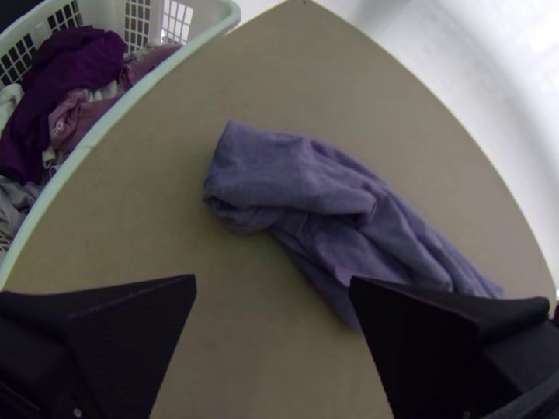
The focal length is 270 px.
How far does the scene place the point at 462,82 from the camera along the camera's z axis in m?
0.423

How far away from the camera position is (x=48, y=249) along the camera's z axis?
0.180 meters

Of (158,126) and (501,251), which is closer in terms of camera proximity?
(158,126)

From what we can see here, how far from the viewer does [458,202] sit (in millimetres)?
363

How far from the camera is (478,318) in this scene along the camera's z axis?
4.3cm

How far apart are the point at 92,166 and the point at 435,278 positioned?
0.394m

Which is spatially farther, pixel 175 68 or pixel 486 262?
pixel 486 262

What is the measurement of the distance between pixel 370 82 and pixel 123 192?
369 mm

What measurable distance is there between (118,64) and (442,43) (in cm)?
61.5

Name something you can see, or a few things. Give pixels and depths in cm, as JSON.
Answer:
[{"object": "white basket", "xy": [95, 129], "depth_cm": 22.4}]

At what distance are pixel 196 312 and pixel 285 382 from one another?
110mm

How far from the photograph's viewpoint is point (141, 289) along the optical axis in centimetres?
6.8

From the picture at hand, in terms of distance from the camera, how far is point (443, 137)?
1.295 ft

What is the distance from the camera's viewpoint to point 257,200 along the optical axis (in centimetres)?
20.1

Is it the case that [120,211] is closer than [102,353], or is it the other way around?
[102,353]

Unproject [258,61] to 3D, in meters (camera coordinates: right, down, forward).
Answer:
(-0.026, -0.191, 0.308)

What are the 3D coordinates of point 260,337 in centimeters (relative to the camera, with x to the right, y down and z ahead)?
(-1.7, 11.6, 22.5)

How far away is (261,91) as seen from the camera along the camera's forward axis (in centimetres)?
29.5
